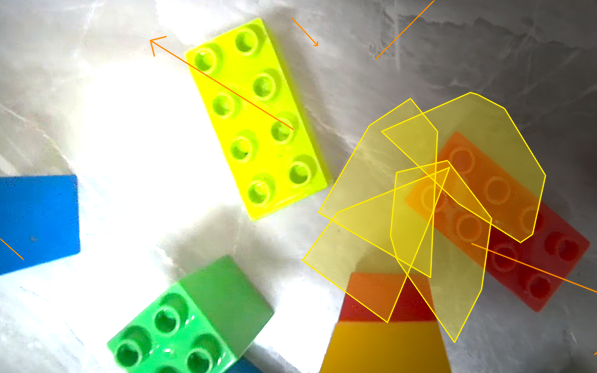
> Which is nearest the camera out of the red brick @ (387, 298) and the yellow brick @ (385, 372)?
Of the red brick @ (387, 298) and the yellow brick @ (385, 372), the camera is closer to the yellow brick.
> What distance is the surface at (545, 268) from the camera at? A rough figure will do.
From the lens, the surface at (545, 268) is about 12 centimetres away.
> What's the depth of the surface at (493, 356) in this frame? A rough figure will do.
The camera depth at the surface at (493, 356) is 15 centimetres.
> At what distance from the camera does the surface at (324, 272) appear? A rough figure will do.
The surface at (324, 272) sits 16 centimetres from the camera.
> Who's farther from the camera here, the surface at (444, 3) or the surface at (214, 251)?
Of the surface at (444, 3) and the surface at (214, 251), the one with the larger depth is the surface at (214, 251).
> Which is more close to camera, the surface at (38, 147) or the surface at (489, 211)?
In the comparison between the surface at (38, 147) and the surface at (489, 211), the closer to the camera is the surface at (489, 211).
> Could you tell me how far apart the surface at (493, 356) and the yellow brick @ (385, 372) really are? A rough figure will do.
Going straight from the surface at (493, 356) to the yellow brick @ (385, 372) covers 9 centimetres.
